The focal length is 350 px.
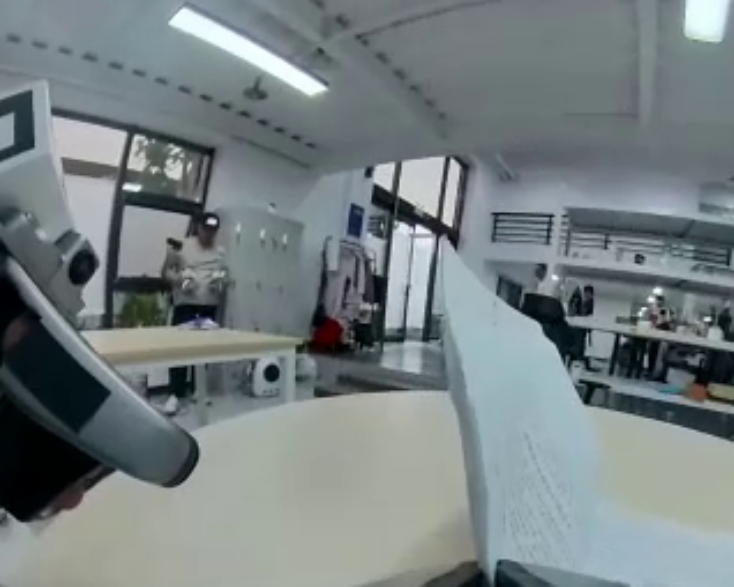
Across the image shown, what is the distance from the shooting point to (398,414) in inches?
22.46

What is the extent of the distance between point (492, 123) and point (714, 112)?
76.40 inches

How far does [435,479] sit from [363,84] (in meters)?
3.418

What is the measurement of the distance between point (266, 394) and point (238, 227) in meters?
1.613

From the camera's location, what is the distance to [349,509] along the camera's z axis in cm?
28.2

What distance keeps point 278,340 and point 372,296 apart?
3615mm

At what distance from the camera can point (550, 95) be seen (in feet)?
8.503

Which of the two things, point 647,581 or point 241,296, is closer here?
point 647,581

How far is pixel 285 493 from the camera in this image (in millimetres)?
316

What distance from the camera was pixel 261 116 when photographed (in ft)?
12.836

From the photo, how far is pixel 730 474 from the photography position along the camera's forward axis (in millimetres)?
261

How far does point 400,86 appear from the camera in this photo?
294.1cm

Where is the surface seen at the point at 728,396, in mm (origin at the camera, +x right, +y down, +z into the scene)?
(2212, 510, 1329)

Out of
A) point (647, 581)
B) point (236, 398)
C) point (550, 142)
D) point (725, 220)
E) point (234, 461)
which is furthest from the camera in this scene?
point (236, 398)

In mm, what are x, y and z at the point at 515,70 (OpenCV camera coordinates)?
(979, -1772, 2436)

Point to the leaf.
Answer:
(520, 421)

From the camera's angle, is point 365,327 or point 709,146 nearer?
point 709,146

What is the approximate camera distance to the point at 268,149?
14.145 feet
